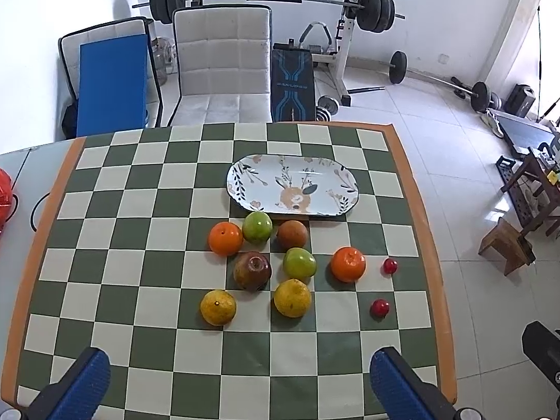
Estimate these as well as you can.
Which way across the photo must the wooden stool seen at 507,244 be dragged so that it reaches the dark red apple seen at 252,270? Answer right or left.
left
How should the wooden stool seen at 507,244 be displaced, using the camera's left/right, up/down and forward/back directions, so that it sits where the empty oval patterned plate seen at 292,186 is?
131.0 cm to the left, 8.7 cm up and 56.8 cm back
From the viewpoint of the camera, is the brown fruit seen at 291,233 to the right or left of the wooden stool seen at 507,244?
left
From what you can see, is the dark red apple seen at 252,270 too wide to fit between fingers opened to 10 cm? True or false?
false
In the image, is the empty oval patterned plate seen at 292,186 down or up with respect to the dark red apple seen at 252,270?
up
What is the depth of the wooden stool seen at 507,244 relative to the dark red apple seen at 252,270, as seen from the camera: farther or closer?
farther
